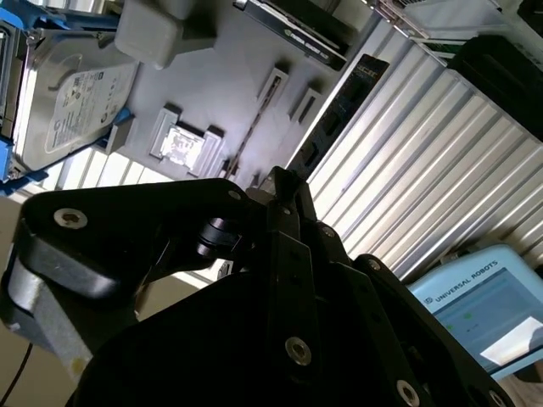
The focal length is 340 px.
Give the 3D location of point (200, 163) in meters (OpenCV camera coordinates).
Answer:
(-0.072, -0.041, 0.344)

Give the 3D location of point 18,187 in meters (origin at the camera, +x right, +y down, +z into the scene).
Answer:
(-0.166, -0.010, 0.218)

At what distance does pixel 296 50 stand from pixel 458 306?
0.35 metres

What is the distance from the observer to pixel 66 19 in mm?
188

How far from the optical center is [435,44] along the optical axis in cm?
25.9

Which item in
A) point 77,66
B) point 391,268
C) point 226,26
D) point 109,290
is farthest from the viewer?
point 391,268

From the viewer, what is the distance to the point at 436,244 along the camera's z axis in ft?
1.32

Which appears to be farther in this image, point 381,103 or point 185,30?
point 381,103

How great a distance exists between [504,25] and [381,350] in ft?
0.54

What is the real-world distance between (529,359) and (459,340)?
4.20 inches

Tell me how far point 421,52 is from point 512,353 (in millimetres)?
406

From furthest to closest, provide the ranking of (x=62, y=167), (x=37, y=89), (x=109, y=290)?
(x=62, y=167)
(x=37, y=89)
(x=109, y=290)

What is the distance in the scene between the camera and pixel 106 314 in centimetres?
6.8

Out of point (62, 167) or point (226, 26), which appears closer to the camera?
point (226, 26)

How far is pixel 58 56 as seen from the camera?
0.19m

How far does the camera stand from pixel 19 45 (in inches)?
6.79

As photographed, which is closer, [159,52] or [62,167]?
[159,52]

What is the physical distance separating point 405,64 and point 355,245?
8.10 inches

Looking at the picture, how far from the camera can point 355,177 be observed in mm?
365

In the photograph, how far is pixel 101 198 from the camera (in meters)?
0.08

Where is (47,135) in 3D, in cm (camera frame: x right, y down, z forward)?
(-14.7, -4.5, 22.0)

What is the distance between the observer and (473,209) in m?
0.38
